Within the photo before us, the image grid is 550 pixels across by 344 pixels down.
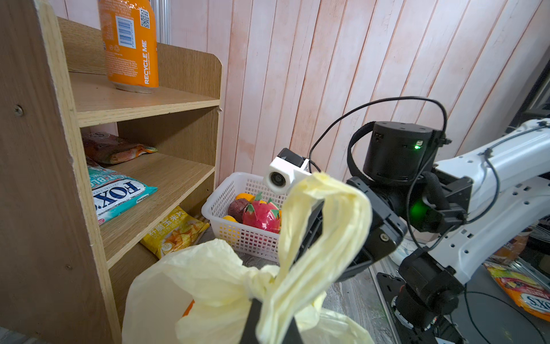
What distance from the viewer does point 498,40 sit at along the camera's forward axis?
0.486 metres

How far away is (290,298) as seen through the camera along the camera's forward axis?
6.6 centimetres

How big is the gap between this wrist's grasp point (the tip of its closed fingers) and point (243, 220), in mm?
412

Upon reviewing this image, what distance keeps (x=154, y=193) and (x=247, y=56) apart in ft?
1.541

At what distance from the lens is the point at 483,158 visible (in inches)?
10.71

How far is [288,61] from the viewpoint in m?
0.580

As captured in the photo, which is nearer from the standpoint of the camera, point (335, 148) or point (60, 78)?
point (60, 78)

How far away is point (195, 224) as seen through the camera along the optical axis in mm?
478

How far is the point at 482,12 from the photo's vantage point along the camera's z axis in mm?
474

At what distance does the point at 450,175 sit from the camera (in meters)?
0.267

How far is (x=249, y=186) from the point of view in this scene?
655 millimetres

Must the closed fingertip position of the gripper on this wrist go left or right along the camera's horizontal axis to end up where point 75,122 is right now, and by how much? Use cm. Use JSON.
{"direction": "left", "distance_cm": 15.2}

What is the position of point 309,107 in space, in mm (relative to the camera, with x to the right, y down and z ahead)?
(128, -209, 615)

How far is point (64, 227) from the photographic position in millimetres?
185

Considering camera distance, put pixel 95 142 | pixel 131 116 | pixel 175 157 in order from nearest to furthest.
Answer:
pixel 131 116
pixel 95 142
pixel 175 157

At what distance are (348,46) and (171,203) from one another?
590 millimetres

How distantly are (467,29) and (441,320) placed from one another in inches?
25.88

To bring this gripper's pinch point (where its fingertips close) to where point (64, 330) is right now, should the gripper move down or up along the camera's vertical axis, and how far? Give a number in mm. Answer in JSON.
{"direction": "down", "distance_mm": 142}

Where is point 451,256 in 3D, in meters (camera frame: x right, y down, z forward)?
(0.321, 0.130, 0.339)

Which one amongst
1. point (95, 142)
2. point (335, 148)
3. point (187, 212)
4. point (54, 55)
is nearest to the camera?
point (54, 55)

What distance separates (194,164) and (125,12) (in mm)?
283

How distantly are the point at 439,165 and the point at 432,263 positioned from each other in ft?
0.598

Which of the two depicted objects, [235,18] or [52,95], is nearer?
[52,95]

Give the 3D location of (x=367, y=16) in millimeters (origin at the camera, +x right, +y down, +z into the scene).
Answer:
(262, -402, 515)

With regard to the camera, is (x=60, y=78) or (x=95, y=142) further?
(x=95, y=142)

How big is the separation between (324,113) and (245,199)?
354mm

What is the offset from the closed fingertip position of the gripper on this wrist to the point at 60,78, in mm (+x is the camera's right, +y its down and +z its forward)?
(-147, -117, 42)
